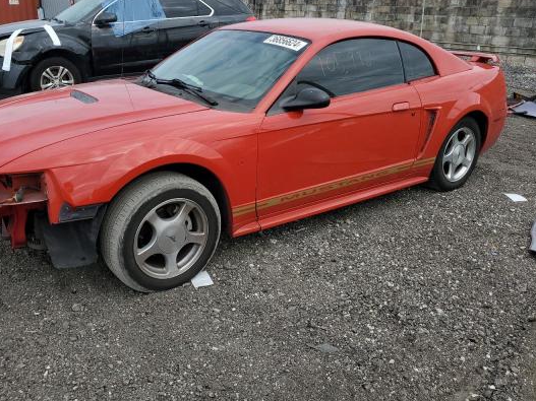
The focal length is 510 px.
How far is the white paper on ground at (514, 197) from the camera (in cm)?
453.9
